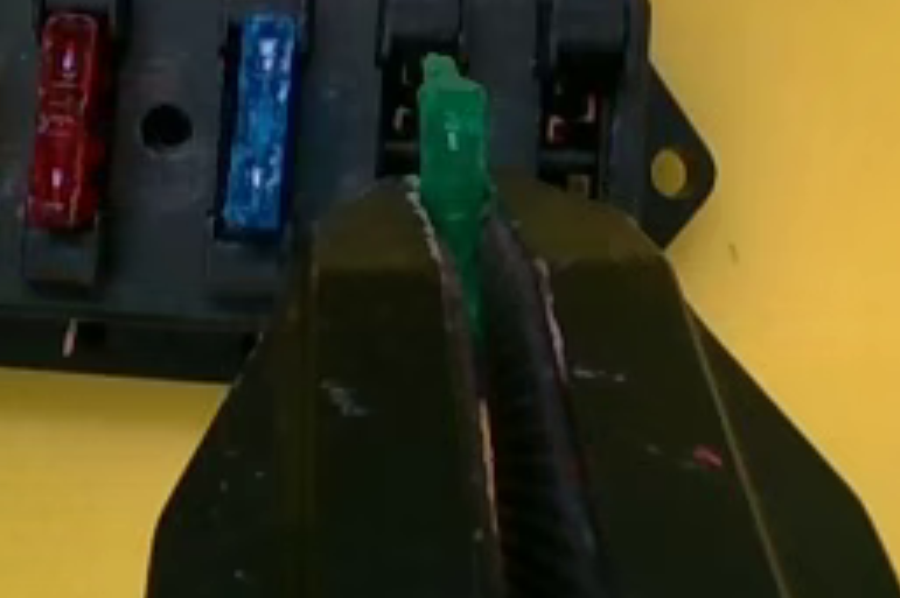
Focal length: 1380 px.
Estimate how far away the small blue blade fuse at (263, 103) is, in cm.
11.9
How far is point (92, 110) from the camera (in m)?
0.122
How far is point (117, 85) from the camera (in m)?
0.127
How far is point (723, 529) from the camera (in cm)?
6.3
